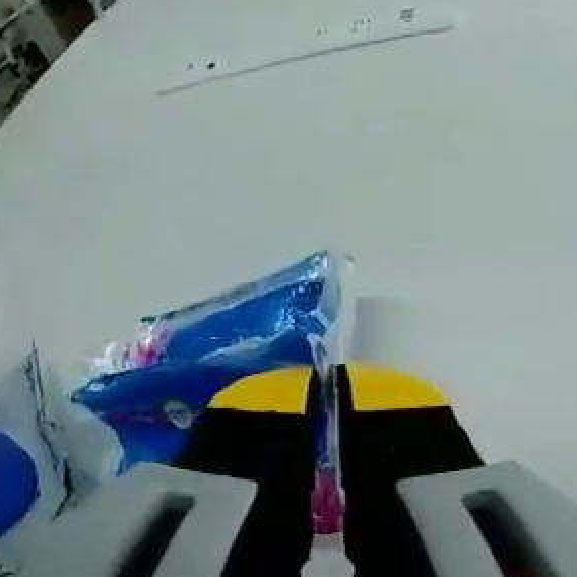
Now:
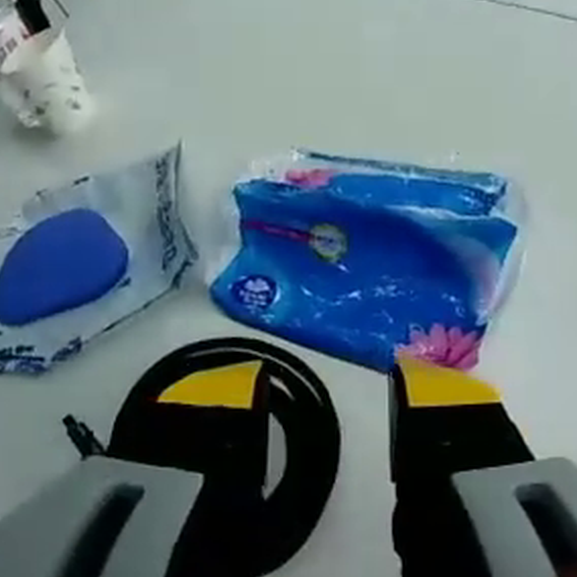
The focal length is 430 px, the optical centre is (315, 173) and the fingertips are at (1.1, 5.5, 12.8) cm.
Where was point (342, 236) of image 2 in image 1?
[186, 405]
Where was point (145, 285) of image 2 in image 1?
[52, 492]
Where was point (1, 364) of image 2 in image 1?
out of view
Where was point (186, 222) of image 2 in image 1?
[58, 425]
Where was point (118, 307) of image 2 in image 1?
[42, 516]
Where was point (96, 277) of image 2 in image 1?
[20, 491]
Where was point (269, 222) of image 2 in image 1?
[123, 413]
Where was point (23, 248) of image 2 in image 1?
out of view
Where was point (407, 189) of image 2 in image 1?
[233, 321]
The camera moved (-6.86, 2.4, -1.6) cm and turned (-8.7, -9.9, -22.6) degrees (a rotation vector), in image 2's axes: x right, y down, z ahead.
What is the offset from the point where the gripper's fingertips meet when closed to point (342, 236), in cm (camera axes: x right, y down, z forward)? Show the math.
In image 1: (186, 405)
Lens distortion: too large to triangulate
Depth ~ 19.5 cm
Right of the camera = (x - centre x) * depth / focal length = (342 - 315) * 19.5 / 430 = 1.2 cm
Down from the camera = (y - centre y) * depth / focal length = (236 - 173) * 19.5 / 430 = 2.9 cm
From the fingertips = (right, down, depth) - fingertips = (1.2, 2.9, 19.5) - (1.1, 5.5, 12.8) = (0.1, -2.6, 6.7) cm
Would closing now pinch that exact spot? no
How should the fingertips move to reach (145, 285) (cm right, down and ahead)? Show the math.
In image 1: (52, 492)
Lens distortion: too large to triangulate
Depth ~ 20.1 cm
Right of the camera ~ -8.7 cm
Down from the camera ~ 5.7 cm
From the fingertips = (right, down, depth) - fingertips = (-8.7, 5.7, 20.1) - (1.1, 5.5, 12.8) = (-9.8, 0.2, 7.3) cm
Would closing now pinch that exact spot? no
